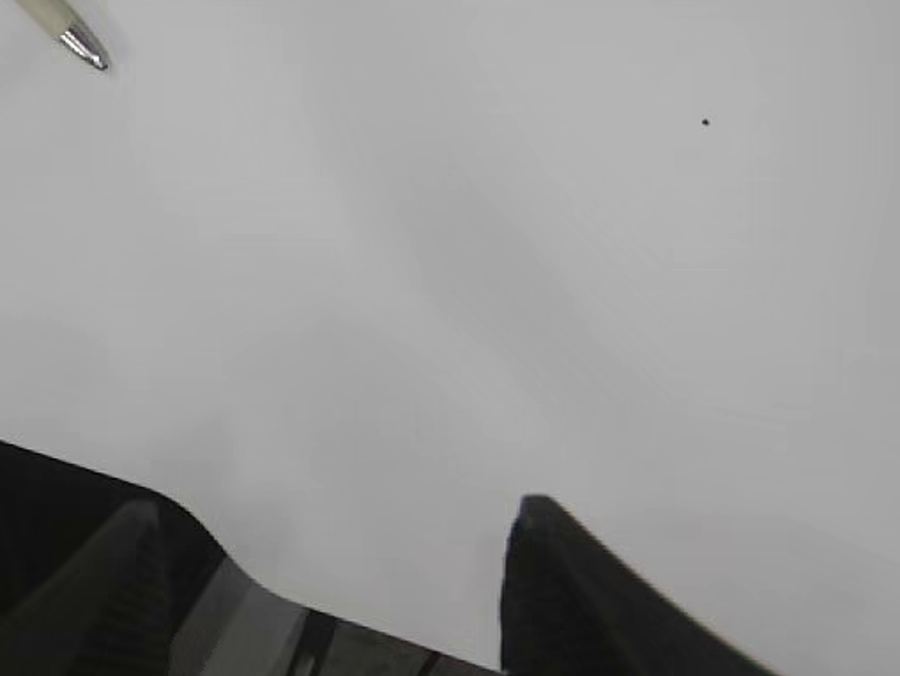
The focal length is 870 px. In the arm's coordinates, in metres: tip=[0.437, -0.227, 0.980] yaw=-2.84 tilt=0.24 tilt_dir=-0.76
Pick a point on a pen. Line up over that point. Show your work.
Pen: at (83, 46)
Going straight down, the gripper lands at: (383, 297)
Gap right in the picture ≈ -0.104 m
Gap up in the picture ≈ 0.085 m
Picture right, in the arm's axes = (cos(yaw), sin(yaw)) = (cos(-2.84), sin(-2.84)) = (-0.955, -0.297)
Picture up, in the arm's axes = (-sin(yaw), cos(yaw)) = (0.297, -0.955)
Move = gap right × picture right + gap up × picture up = -0.104 × (-0.955, -0.297) + 0.085 × (0.297, -0.955) = (0.125, -0.050) m
New position = tip + move = (0.437, -0.227) + (0.125, -0.050) = (0.562, -0.277) m
Length of the move = √(0.125² + (-0.050)²) = 0.135 m
Already lined up (within 0.02 m)? 0.135 ≥ 0.02, so no
